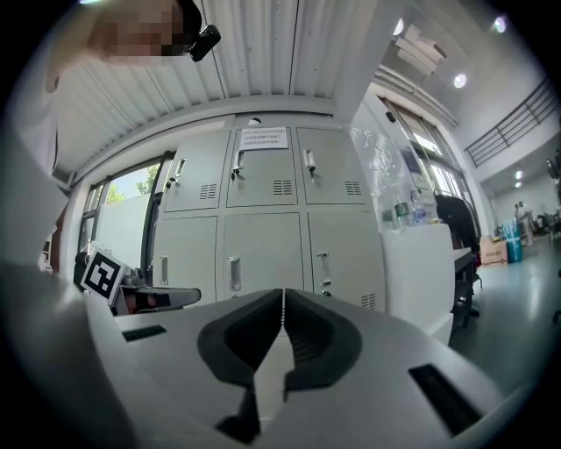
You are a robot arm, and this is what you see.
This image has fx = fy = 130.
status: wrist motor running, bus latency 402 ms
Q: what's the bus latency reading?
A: The bus latency is 402 ms.
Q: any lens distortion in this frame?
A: Yes, it has strong fisheye distortion with dark corners.
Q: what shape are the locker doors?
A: Rectangular, slightly warped by the lens.
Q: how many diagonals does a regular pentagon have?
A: A regular pentagon has five diagonals.
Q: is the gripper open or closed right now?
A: The gripper looks closed, with its fingertips together.
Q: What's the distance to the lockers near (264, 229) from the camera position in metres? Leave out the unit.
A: 0.442
